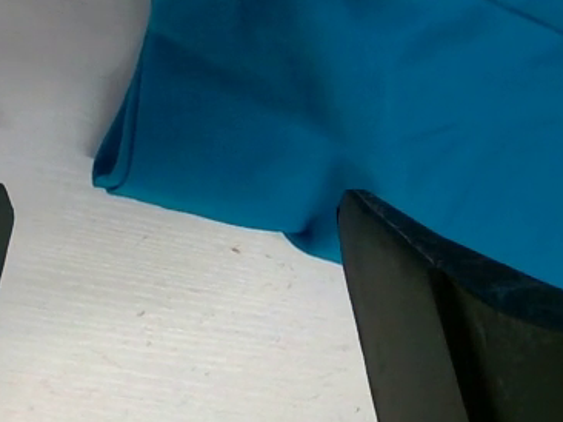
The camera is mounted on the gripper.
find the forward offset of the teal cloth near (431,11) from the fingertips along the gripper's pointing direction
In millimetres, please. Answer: 50 mm.
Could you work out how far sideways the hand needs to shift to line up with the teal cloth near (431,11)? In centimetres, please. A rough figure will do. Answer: Best guess: 7 cm to the right.
